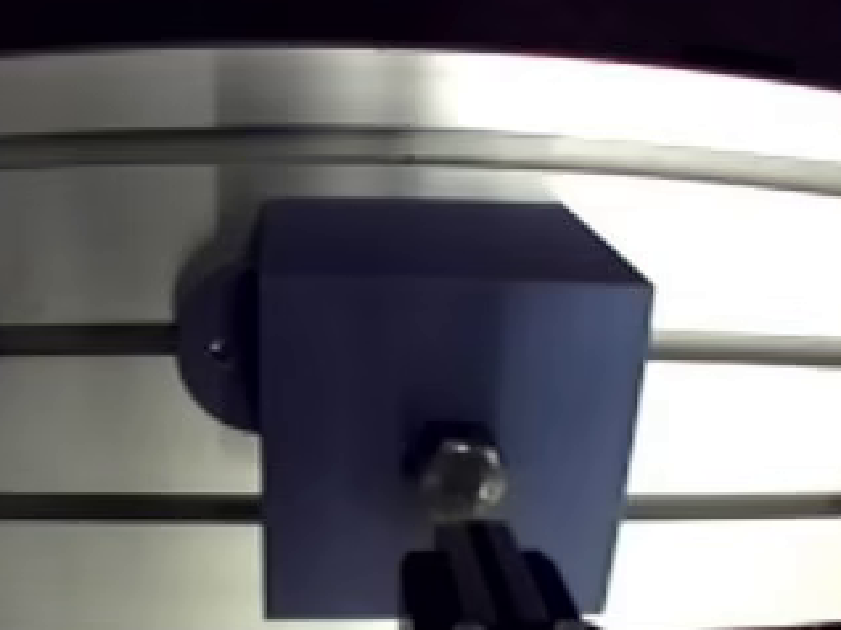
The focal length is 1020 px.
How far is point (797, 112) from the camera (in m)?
0.230
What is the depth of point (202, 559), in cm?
28.9
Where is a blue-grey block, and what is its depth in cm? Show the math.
Pixel: (450, 308)
Opposite edges: (260, 407), (636, 407)
Size in the image = 636 - 260 = 376 px
True size ~ 7.3 cm
Depth = focal length * true size / size in the image = 1020 * 7.3 / 376 = 19.8 cm
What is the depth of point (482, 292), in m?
0.181
